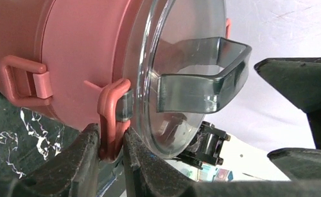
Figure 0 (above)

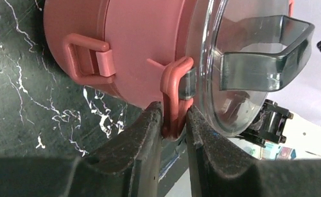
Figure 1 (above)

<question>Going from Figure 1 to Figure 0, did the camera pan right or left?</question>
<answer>right</answer>
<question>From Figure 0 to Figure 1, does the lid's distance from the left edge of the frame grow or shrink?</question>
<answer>grow</answer>
